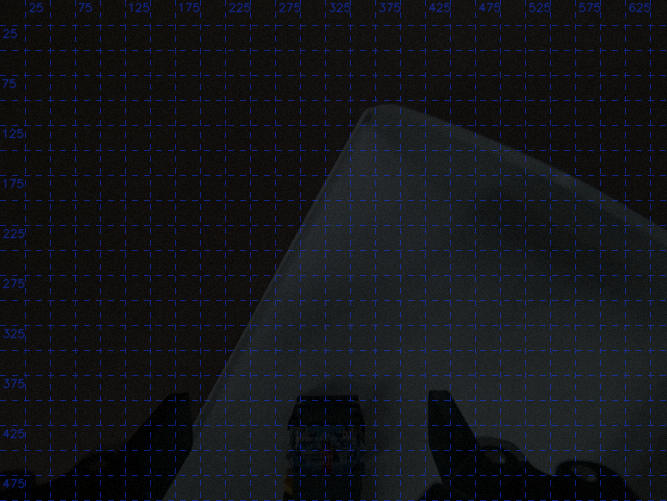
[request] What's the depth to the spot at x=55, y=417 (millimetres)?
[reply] 300mm
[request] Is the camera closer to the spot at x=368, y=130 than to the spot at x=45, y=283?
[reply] Yep
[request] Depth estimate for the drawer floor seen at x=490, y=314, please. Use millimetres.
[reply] 202mm
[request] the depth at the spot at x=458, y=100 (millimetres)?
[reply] 263mm
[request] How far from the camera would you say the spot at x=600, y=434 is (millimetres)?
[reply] 209mm
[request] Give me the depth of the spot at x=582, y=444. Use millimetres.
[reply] 209mm
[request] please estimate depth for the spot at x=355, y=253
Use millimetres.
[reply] 196mm
